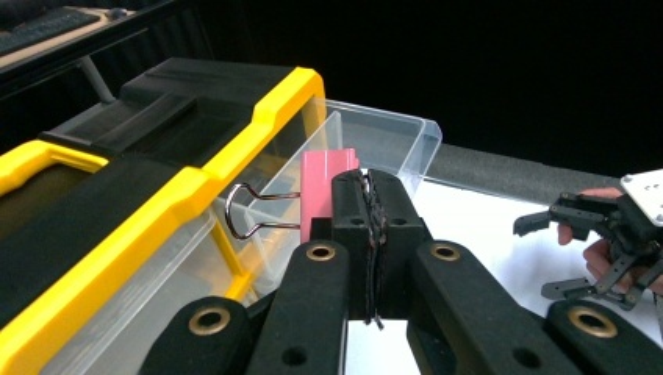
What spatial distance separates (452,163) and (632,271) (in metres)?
1.202

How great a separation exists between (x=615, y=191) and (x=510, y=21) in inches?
36.21

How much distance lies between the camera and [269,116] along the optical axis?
221 mm

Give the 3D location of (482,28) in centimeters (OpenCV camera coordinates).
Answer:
(50.7, -53.4, 113.1)

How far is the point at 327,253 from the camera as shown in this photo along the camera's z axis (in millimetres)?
75

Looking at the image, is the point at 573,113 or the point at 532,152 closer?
the point at 573,113

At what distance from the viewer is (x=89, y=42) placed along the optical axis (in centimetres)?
92.5

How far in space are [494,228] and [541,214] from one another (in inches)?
5.58

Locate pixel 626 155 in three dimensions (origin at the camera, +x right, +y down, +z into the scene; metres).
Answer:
(1.050, -0.116, 1.199)

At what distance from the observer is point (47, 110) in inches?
53.32

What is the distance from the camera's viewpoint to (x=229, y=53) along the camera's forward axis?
170.8 cm

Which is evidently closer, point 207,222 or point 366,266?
point 366,266

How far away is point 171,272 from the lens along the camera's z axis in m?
0.169

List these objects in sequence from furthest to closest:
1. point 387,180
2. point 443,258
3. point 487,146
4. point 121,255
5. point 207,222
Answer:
point 487,146 > point 207,222 > point 121,255 > point 387,180 > point 443,258

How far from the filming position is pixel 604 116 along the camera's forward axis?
114.7 centimetres

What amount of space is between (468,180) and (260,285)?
1.320m

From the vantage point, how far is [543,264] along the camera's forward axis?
0.467 m
